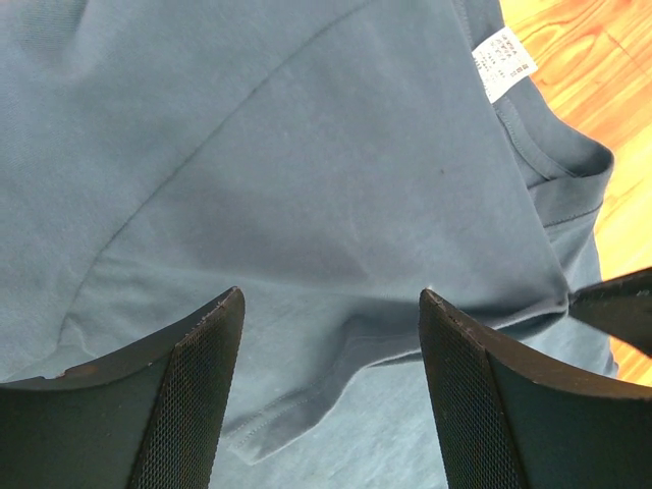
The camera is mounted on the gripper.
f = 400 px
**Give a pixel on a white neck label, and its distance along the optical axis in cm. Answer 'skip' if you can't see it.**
<503, 62>, 19.7 cm

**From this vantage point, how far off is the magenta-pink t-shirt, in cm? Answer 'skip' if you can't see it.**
skip

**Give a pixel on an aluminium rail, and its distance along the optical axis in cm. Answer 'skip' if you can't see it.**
skip

